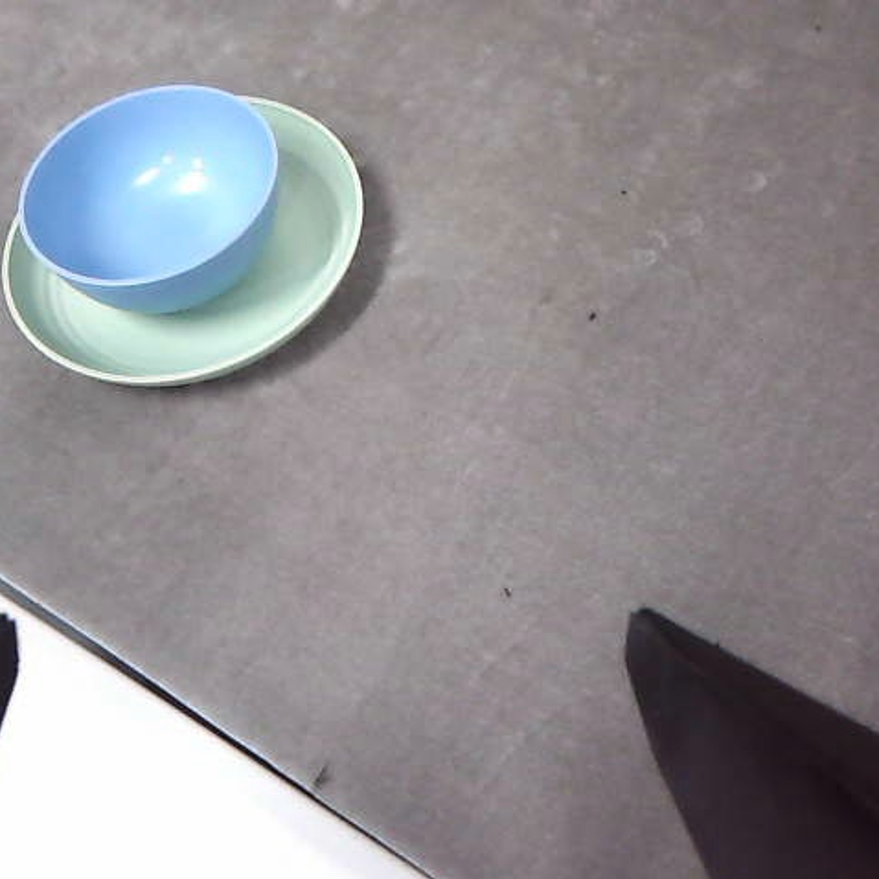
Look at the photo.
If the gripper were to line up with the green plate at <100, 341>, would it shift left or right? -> left
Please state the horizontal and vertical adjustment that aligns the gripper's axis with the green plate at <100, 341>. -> 11.9 cm left, 4.0 cm down
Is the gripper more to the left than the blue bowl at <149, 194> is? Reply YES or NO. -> NO
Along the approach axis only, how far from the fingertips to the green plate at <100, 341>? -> 33.0 cm
